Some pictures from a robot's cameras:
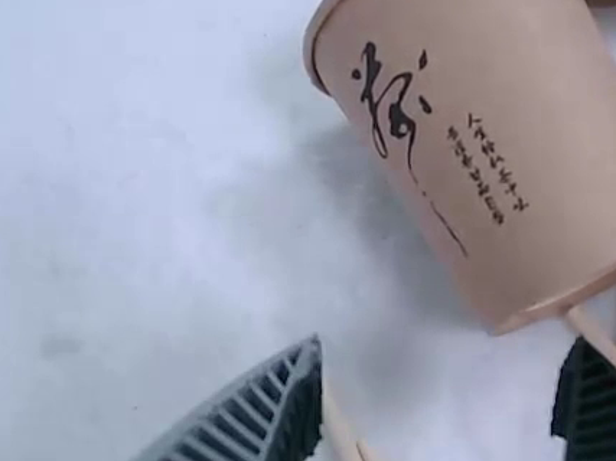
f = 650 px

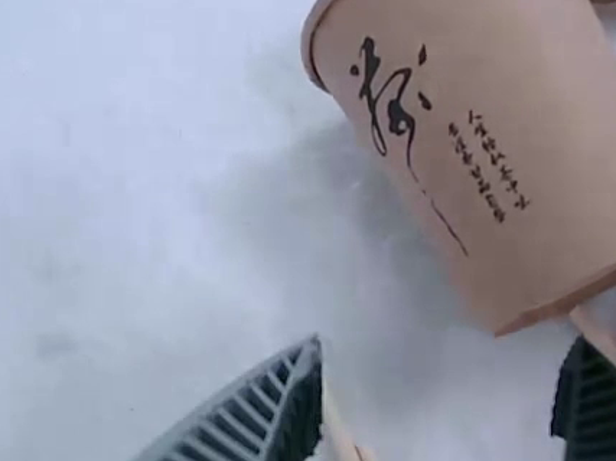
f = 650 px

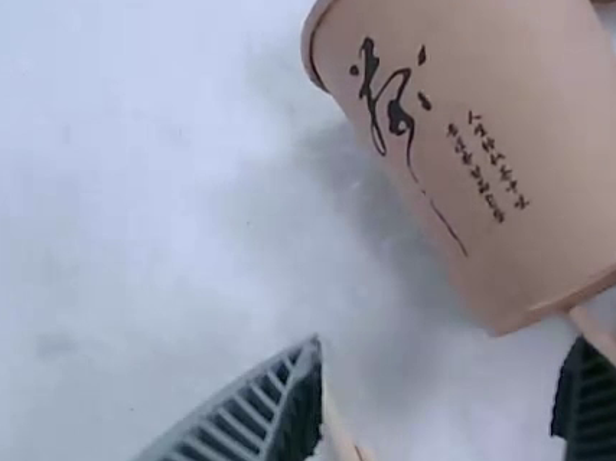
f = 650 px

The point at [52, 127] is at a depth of 20.3 cm.
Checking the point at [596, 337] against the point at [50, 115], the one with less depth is the point at [596, 337].
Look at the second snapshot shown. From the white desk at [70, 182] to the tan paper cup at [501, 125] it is 12.7 cm.
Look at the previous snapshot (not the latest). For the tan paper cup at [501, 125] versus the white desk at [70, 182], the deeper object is the white desk.
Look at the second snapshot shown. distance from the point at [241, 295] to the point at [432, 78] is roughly 7.6 cm
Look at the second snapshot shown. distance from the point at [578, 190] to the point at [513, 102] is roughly 2.0 cm
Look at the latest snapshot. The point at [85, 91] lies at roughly 20.7 cm from the camera.
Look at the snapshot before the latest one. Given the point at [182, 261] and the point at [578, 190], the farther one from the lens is the point at [182, 261].
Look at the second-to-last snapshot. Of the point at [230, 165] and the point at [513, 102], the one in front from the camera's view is the point at [513, 102].
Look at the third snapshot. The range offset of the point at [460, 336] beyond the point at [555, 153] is 4.0 cm.
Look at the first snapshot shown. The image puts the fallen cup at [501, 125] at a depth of 12.4 cm.
